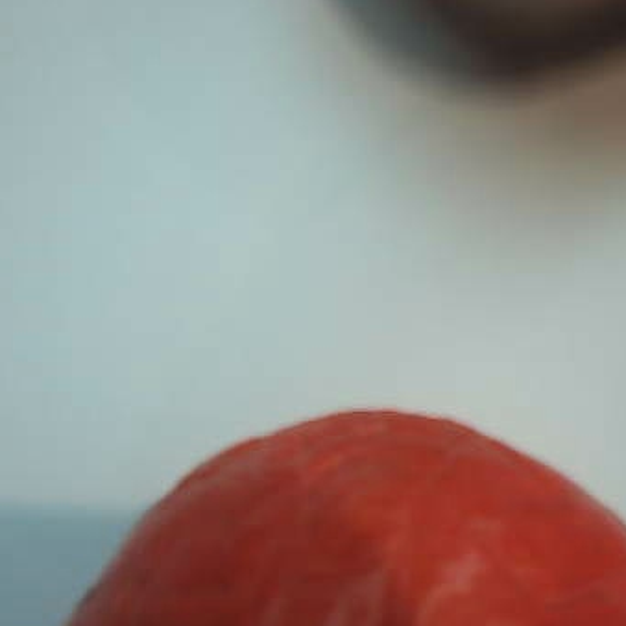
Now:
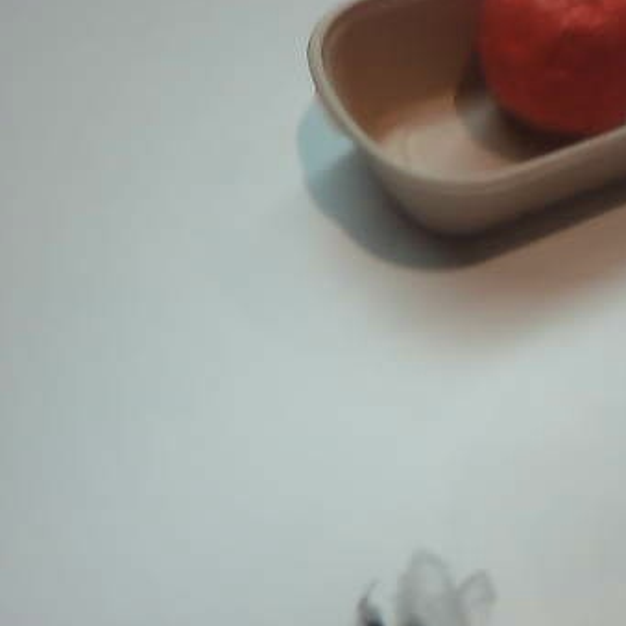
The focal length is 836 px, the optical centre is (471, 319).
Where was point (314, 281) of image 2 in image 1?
[286, 81]
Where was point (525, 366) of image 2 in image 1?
[611, 256]
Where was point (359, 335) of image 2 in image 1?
[361, 182]
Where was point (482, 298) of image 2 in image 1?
[549, 138]
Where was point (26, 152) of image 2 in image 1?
out of view
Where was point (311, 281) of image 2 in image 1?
[280, 80]
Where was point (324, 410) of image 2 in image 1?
[308, 307]
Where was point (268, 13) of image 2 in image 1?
out of view
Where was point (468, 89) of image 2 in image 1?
out of view
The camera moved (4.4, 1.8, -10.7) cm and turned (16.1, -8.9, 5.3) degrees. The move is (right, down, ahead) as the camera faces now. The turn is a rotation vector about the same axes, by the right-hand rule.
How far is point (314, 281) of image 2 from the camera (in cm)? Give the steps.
Match in image 1: (286, 81)
Lens distortion: small
With the camera's turn undone = (286, 81) rotated by (-16.1, 8.9, -5.3) degrees = (414, 336)
Parallax in x = 414 − 314 = 100 px
Pixels from centre = 414 − 471 = -57 px
Depth = (focal length × move right − pixels from centre × move ahead) ÷ parallax = (836 × 4.4 − (-57) × (-10.7)) ÷ 100 = (3678.4 − 609.9) ÷ 100 = 3068.5 ÷ 100 = 30.7 cm
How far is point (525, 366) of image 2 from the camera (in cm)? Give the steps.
Match in image 1: (611, 256)
Lens distortion: small
With the camera's turn undone = (611, 256) rotated by (-16.1, 8.9, -5.3) degrees = (758, 476)
Parallax in x = 758 − 525 = 233 px
Pixels from centre = 758 − 471 = 287 px
Depth = (focal length × move right − pixels from centre × move ahead) ÷ parallax = (836 × 4.4 − 287 × (-10.7)) ÷ 233 = (3678.4 − (-3070.9)) ÷ 233 = 6749.3 ÷ 233 = 29.0 cm
